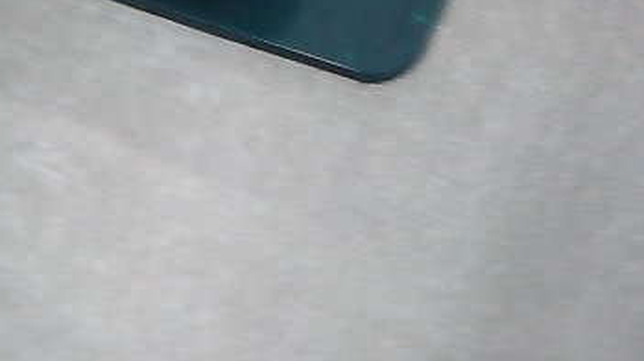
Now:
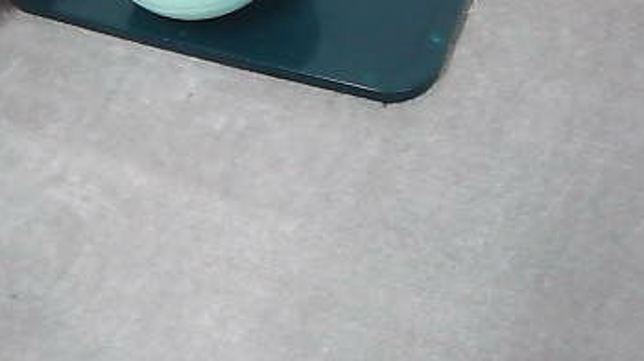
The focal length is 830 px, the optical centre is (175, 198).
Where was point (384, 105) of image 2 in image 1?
[362, 85]
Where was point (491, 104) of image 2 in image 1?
[472, 90]
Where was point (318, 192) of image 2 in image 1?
[293, 174]
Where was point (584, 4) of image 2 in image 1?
out of view
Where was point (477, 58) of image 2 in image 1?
[461, 39]
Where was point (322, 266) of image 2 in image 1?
[293, 251]
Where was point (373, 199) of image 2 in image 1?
[348, 184]
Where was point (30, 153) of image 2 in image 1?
out of view
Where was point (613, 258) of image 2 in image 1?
[580, 257]
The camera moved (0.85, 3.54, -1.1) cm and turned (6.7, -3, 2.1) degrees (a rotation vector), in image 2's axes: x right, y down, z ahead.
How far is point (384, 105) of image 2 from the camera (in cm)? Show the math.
Match in image 1: (362, 85)
Lens distortion: small
With the camera's turn undone = (362, 85) rotated by (-6.7, 3, -2.1) degrees = (404, 174)
Parallax in y = 174 - 105 = 69 px
Pixels from centre = 174 - 198 = -24 px
Depth = (focal length × move down - pixels from centre × move ahead) / parallax = (830 × 3.54 - (-24) × (-1.1)) / 69 = (2938.2 - 26.4) / 69 = 2911.8 / 69 = 42.2 cm
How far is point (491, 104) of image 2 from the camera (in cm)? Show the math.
Match in image 1: (472, 90)
Lens distortion: small
With the camera's turn undone = (472, 90) rotated by (-6.7, 3, -2.1) degrees = (517, 175)
Parallax in y = 175 - 104 = 71 px
Pixels from centre = 175 - 198 = -23 px
Depth = (focal length × move down - pixels from centre × move ahead) / parallax = (830 × 3.54 - (-23) × (-1.1)) / 71 = (2938.2 - 25.3) / 71 = 2912.9 / 71 = 41.0 cm
